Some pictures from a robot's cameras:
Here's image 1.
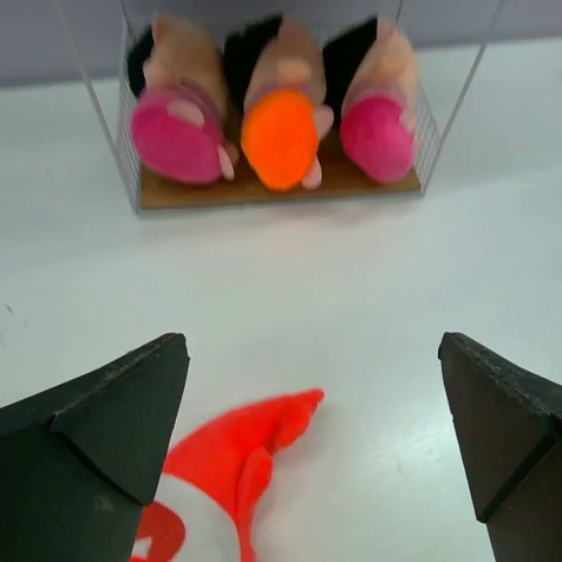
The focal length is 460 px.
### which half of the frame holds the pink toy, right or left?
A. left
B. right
A

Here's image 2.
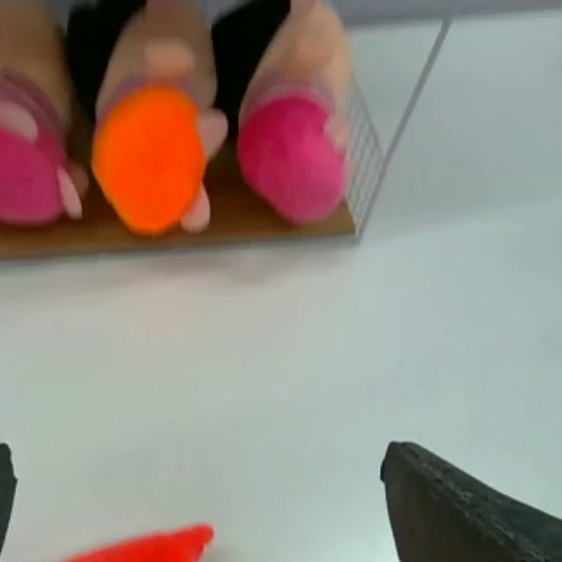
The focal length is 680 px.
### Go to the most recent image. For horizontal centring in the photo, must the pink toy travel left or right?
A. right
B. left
A

